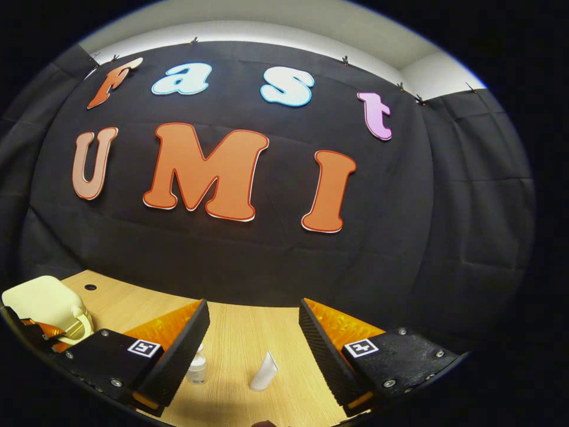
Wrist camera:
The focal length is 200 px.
Question: What's the range from the camera to the point at (272, 152), in millimeters? No need to be exact. Number only.
Answer: 543

Question: Range to the point at (96, 289), in millimeters? No need to be exact. Number only.
Answer: 377

Question: Based on this photo, what's the distance between the point at (212, 316) and the point at (358, 220), in millimeters? No need to be exact. Number only.
Answer: 618

Question: Tell me how far it is between the point at (222, 88) and the point at (213, 216). Give it in millimeters. No need to be exact. Number only.
Answer: 491

Question: Camera distance of the point at (212, 316), in millimeters? No need to be exact. Number only.
Answer: 502

Question: Could you estimate how far the point at (311, 161) is from the camera, in millimeters? No need to be exact. Number only.
Answer: 576

Question: please estimate depth for the point at (222, 88)
Give it in millimeters. No need to be exact. Number only.
Answer: 486

